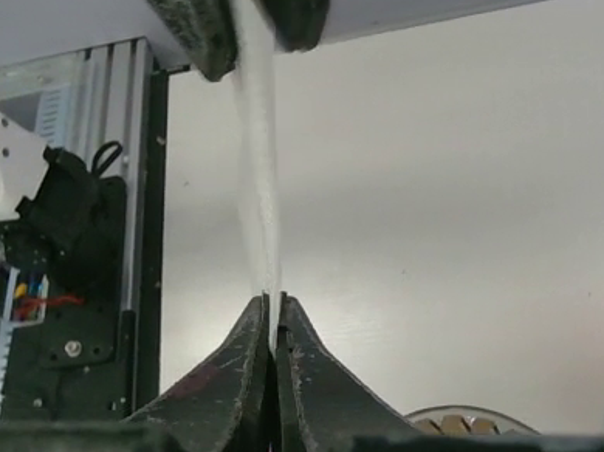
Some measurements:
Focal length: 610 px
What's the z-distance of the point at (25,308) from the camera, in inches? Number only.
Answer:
22.2
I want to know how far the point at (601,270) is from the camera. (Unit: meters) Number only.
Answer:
0.496
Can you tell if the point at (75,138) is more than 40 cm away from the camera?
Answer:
Yes.
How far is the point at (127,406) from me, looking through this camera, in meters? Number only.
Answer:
0.507
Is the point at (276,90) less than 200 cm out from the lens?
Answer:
Yes.
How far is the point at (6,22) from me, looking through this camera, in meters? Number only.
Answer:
0.704
